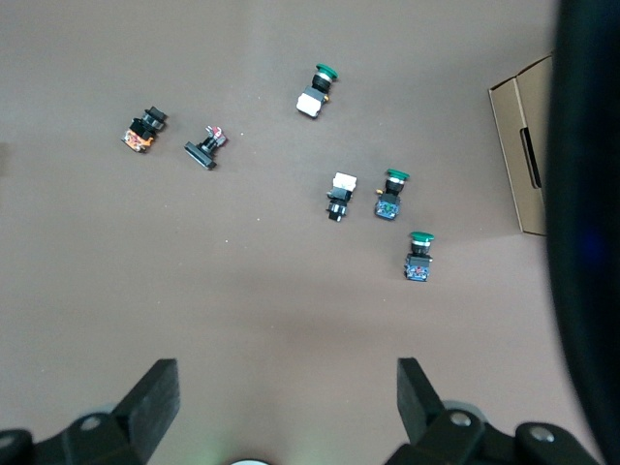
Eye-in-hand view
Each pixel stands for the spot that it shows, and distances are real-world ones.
Query: From pixel column 387, row 122, how far is pixel column 335, row 258? No need to be exact.
Result: ~10 in.
Query: what depth is pixel column 419, row 216 at
No need to be exact.
Result: ~25 in.
Query: Is pixel column 34, row 57 in excess of 20 in from the lens? True or false?
Result: True.
Query: Is pixel column 387, row 122 at less than 10 in from the camera? True or false?
Result: False.
Query: Depth of pixel column 335, row 258 from the viewer? No need to be exact.
Result: ~25 in.
Query: From this vantage point, how far off is pixel column 225, row 208? No need to be exact.
Result: ~25 in.
Query: Pixel column 301, row 251 — depth? No need to be exact.
Result: ~25 in.
